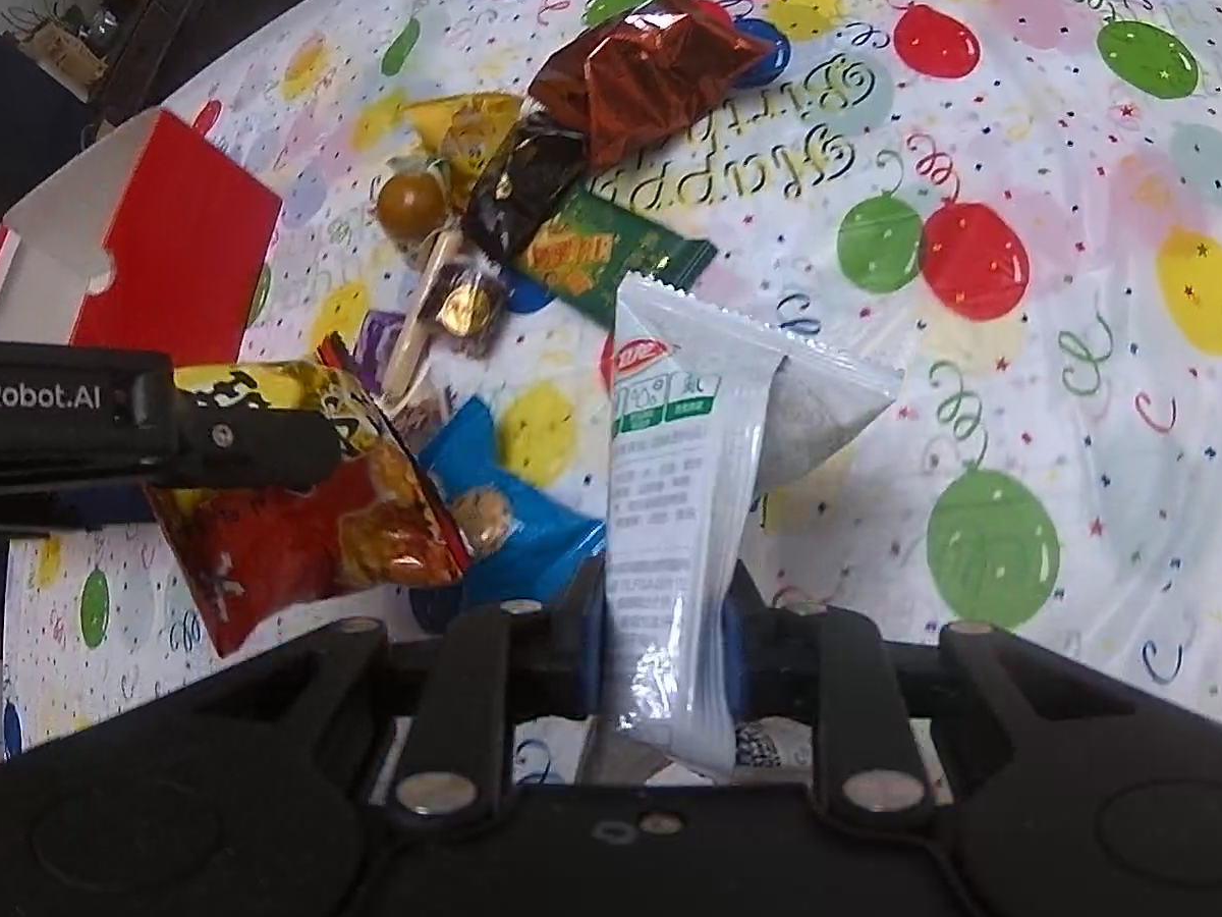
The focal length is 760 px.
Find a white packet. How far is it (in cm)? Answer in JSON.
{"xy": [710, 390], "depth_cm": 13.8}
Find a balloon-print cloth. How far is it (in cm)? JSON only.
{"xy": [1146, 170], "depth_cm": 24.6}
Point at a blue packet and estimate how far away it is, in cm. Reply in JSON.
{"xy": [529, 542], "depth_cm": 25.3}
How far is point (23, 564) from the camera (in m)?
0.43
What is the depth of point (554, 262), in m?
0.32
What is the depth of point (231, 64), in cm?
55.9
